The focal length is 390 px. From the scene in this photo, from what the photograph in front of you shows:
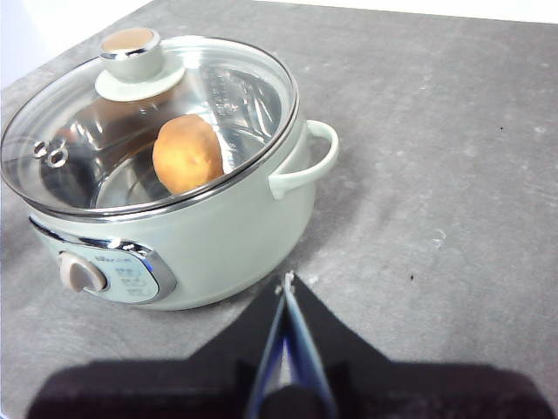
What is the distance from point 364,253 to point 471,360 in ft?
0.403

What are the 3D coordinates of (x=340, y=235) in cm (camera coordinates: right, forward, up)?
(5.4, 38.9, -2.7)

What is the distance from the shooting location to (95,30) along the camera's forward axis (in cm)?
84.2

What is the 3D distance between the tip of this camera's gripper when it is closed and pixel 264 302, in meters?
0.029

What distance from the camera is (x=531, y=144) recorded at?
1.431 ft

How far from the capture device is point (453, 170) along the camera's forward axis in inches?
16.76

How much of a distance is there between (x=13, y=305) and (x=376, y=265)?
35.2 cm

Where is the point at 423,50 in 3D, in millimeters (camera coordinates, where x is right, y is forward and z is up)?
(210, 606, 243)

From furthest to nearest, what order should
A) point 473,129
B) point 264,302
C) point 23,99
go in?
point 23,99
point 473,129
point 264,302

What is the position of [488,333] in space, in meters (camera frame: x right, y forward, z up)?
(0.156, 0.304, -0.097)

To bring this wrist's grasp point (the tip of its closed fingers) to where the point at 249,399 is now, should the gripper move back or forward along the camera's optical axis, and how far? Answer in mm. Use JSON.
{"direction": "back", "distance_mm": 64}

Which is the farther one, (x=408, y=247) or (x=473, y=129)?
(x=473, y=129)

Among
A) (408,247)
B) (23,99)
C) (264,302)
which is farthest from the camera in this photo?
(23,99)

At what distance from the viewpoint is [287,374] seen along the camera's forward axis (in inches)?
11.98

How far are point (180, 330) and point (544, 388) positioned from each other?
0.925ft

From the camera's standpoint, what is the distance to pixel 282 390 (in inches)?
4.83

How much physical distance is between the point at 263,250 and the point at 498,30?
1.811 feet

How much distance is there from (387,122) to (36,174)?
38.5cm

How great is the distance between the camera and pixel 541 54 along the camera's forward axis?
0.553m

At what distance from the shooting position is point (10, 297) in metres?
0.391

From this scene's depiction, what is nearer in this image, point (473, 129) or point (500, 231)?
point (500, 231)

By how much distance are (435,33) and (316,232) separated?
0.441m

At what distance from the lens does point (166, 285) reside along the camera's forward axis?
29.3cm

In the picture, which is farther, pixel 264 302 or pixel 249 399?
pixel 264 302

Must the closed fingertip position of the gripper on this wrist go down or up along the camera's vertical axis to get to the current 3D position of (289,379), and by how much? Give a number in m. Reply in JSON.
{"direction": "down", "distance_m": 0.105}

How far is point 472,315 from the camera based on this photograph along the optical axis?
0.316 metres

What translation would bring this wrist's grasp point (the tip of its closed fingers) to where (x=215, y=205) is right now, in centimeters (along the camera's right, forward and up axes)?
(-4.7, 12.9, 2.8)
